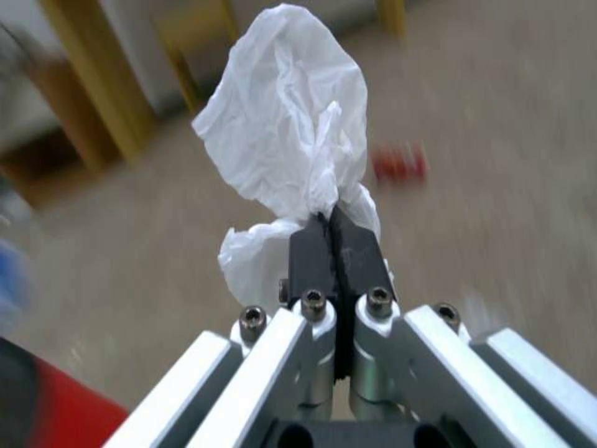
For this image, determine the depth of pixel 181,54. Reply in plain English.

Roughly 1.7 m.

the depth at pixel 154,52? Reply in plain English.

Approximately 1.7 m.

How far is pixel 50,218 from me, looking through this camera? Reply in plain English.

1.4 m from the camera.

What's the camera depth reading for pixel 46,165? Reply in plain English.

1.6 m, roughly.

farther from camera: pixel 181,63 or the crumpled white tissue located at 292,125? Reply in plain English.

My answer is pixel 181,63.

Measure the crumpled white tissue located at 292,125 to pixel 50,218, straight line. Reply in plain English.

I'd say 1.7 m.

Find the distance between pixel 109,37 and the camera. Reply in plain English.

Its depth is about 1.6 m.

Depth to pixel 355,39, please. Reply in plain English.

The camera is 1.5 m from pixel 355,39.

